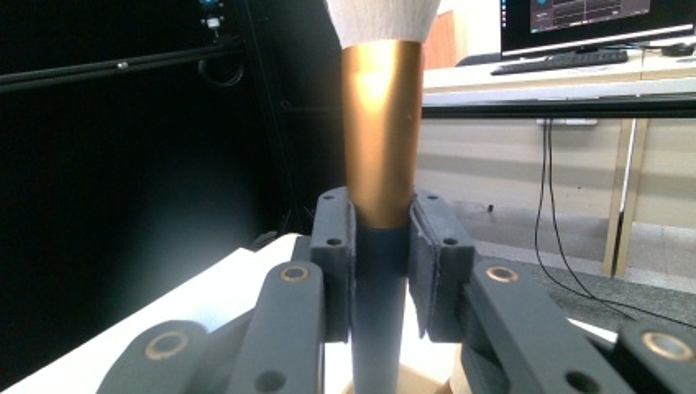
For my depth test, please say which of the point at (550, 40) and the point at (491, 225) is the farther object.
the point at (491, 225)
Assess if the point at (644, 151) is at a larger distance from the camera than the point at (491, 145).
no
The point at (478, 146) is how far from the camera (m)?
about 1.38 m
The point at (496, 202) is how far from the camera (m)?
about 1.44 m
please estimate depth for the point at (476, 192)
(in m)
about 1.47 m
